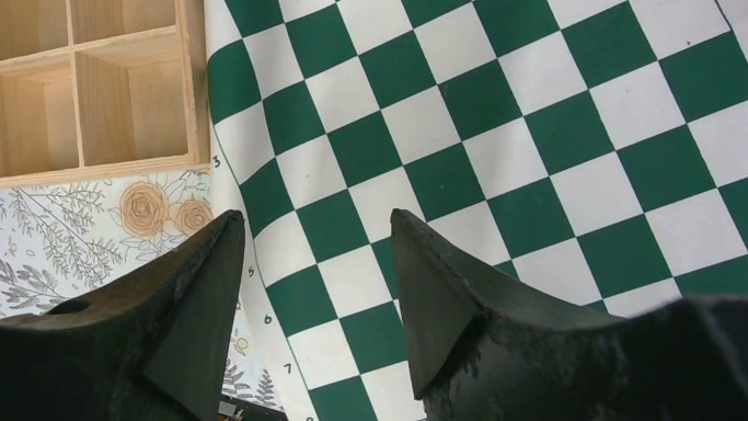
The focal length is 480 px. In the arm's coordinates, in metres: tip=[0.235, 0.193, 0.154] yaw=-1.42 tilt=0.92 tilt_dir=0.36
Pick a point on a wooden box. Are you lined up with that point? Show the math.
Wooden box: pixel (87, 21)
Where the gripper would land if it went straight down: (382, 196)
Error right in the picture ≈ -0.176 m
Error up in the picture ≈ 0.111 m
Picture right, in the arm's axes = (cos(yaw), sin(yaw)) = (cos(-1.42), sin(-1.42)) = (0.150, -0.989)
Picture up, in the arm's axes = (-sin(yaw), cos(yaw)) = (0.989, 0.150)
Move = error right · picture right + error up · picture up = -0.176 · (0.150, -0.989) + 0.111 · (0.989, 0.150) = (0.083, 0.191) m
Target = tip + move = (0.235, 0.193) + (0.083, 0.191) = (0.318, 0.384) m
Distance to move = √(0.083² + 0.191²) = 0.208 m
Lined up (within 0.02 m)? 0.208 ≥ 0.02, so no
